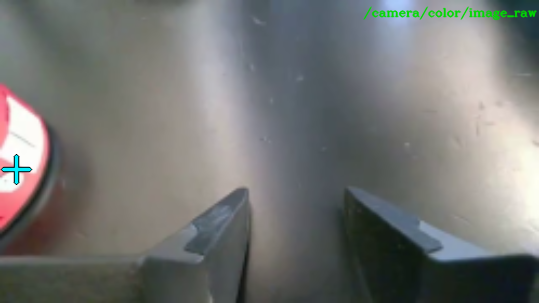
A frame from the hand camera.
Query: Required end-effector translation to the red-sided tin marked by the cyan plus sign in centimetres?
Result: 10.7 cm to the left, 1.4 cm up and 0.2 cm back in the hand's frame.
